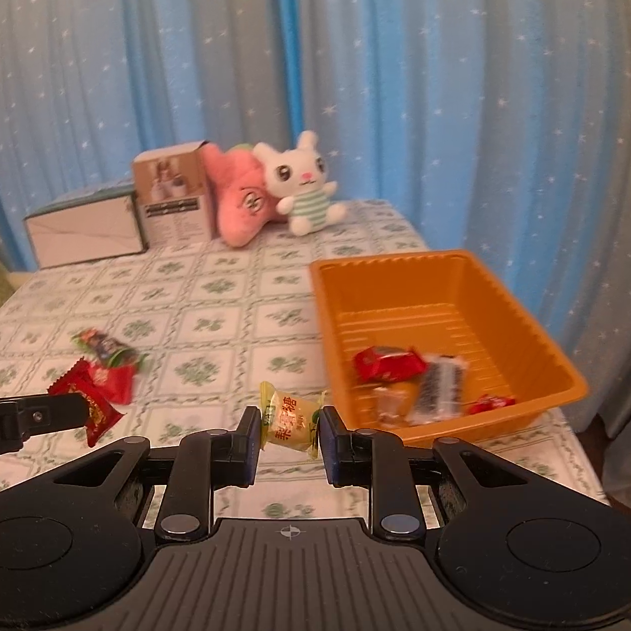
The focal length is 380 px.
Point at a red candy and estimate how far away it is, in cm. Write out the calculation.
Position in the image: (378, 362)
Opposite edges: (353, 363), (427, 365)
Apparent size = sqrt((427 - 353)**2 + (365 - 363)**2) = 74 px
Physical size ~ 7.2 cm
Distance = focal length * physical size / apparent size = 380 * 7.2 / 74 = 37.0 cm
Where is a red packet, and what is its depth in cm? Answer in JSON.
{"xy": [113, 382], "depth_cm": 36.9}
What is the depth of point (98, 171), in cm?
95.4
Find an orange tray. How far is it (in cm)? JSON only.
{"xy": [442, 303], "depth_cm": 46.0}
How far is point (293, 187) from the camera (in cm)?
62.6
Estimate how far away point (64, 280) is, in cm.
63.3
